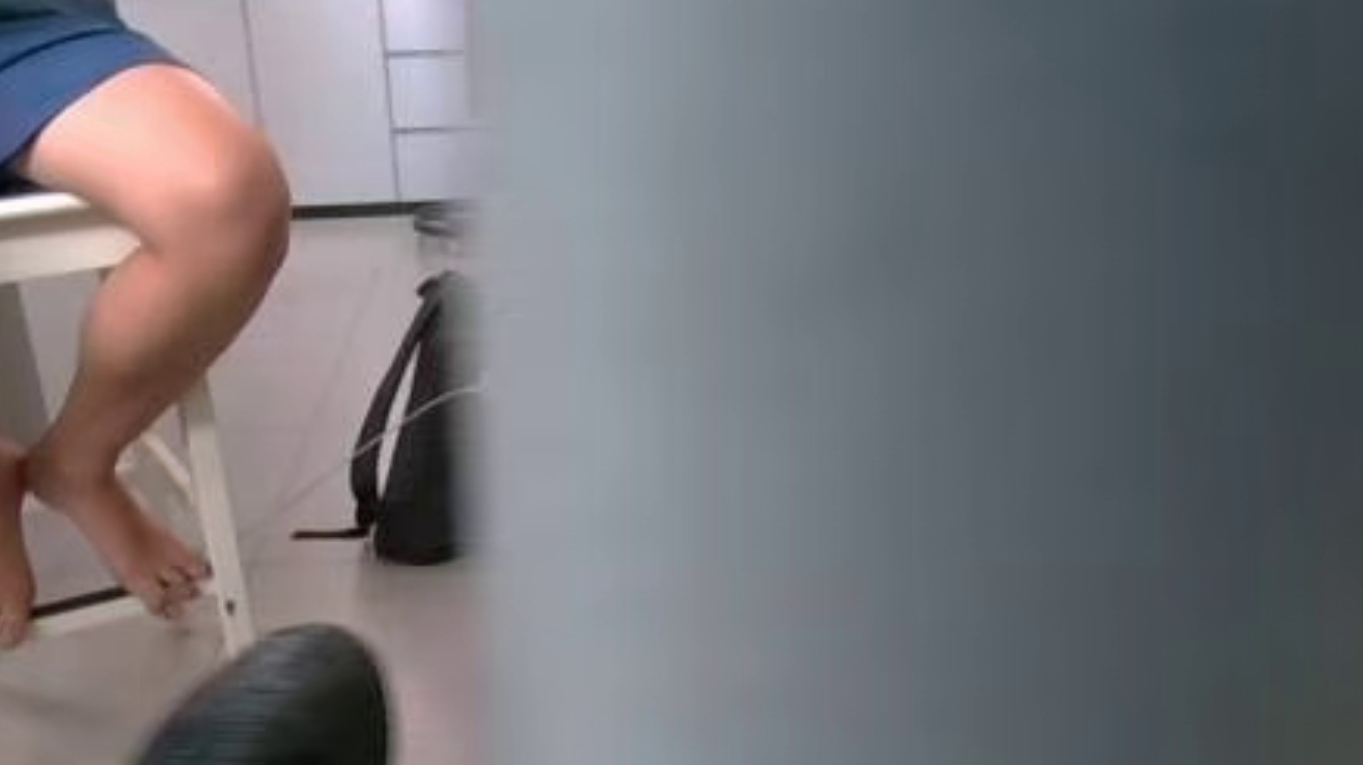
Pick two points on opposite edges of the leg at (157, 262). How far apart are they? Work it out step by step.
Real size ≈ 50.5 cm
Edges: (155, 66), (161, 613)
Size in the image = √((161 − 155)² + (613 − 66)²) = 547 px
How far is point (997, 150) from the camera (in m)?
0.072
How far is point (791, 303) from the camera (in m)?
0.078
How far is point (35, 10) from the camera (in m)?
1.053
